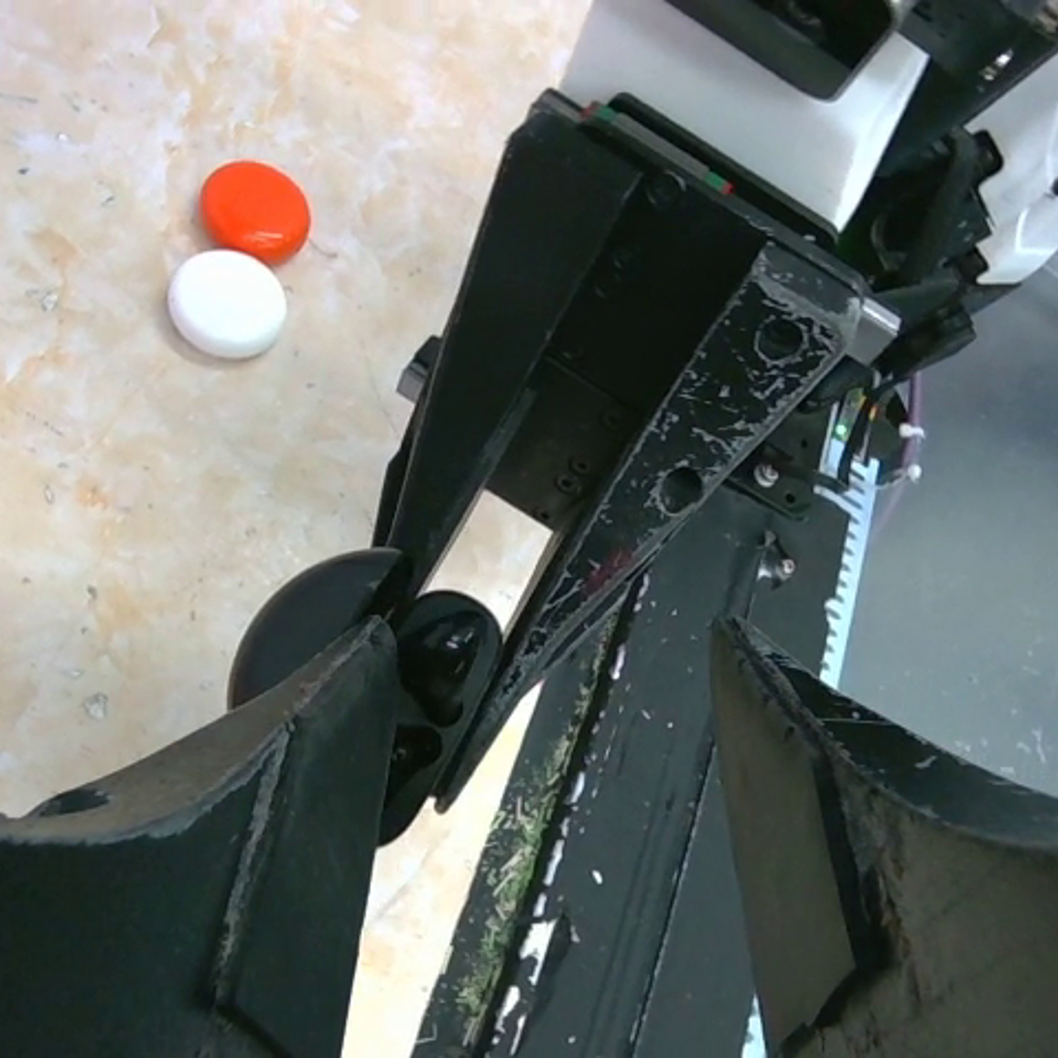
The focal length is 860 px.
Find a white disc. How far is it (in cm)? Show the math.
Position in the image: (225, 303)
Edge pixels: (168, 304), (285, 304)
Apparent size = 285 - 168 = 117 px
True size ≈ 4.8 cm
Depth = focal length * true size / apparent size = 860 * 4.8 / 117 = 35.3 cm
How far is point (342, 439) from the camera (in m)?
0.394
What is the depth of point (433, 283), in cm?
44.2
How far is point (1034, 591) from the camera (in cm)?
56.2
